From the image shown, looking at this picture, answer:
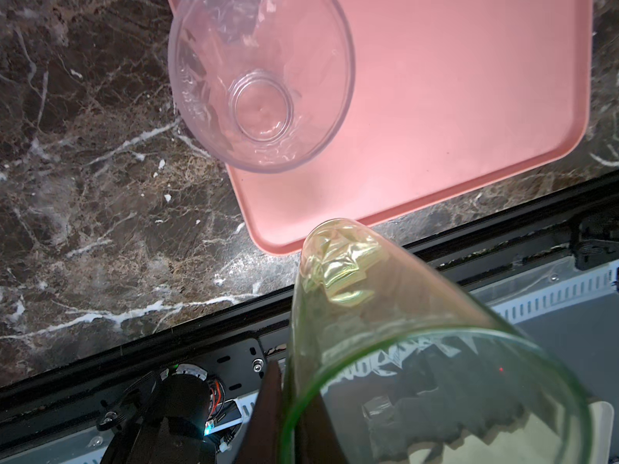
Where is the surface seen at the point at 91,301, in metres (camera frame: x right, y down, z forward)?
(-0.235, 0.070, 0.263)

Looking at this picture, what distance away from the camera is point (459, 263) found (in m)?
0.34

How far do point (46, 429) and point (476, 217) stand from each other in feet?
1.85

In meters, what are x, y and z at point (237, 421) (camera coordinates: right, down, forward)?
(-0.096, 0.232, 0.342)

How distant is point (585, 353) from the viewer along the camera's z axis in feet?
1.38

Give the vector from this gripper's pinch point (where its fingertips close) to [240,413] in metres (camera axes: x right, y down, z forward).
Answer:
(-0.082, 0.172, 0.244)

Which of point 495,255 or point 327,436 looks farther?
point 495,255

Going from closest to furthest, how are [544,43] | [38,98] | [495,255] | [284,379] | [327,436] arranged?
[327,436]
[284,379]
[38,98]
[544,43]
[495,255]

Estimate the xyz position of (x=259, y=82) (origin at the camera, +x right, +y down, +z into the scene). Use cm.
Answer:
(-4.7, -12.9, 23.3)

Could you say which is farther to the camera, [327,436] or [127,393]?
[127,393]

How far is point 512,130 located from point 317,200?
22.6 centimetres

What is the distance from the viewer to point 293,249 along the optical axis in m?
0.29

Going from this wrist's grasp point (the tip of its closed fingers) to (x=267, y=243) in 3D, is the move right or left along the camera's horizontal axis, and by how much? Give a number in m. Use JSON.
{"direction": "left", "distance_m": 0.038}

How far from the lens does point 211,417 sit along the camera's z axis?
0.33 metres

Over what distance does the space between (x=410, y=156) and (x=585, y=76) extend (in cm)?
19.3

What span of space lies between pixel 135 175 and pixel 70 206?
70 millimetres

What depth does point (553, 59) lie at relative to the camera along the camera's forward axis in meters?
0.29

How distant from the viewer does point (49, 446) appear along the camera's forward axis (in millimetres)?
296

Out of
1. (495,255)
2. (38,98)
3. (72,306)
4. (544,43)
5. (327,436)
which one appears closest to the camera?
(327,436)

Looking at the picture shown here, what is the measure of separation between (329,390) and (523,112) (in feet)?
1.11

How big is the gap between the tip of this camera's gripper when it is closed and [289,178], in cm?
19.9

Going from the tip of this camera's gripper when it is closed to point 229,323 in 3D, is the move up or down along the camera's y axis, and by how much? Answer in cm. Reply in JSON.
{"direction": "down", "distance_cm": 5.2}

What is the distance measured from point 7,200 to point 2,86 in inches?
3.75

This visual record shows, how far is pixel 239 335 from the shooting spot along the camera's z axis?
0.998 ft

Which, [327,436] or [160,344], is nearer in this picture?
[327,436]

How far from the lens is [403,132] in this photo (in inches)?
10.97

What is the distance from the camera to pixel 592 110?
31.8 cm
